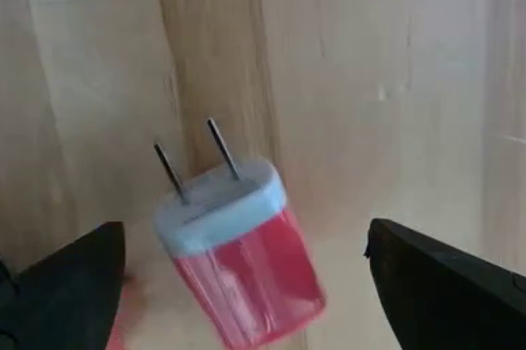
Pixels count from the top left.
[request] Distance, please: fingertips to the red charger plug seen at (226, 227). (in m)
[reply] 0.021 m from the fingertips.
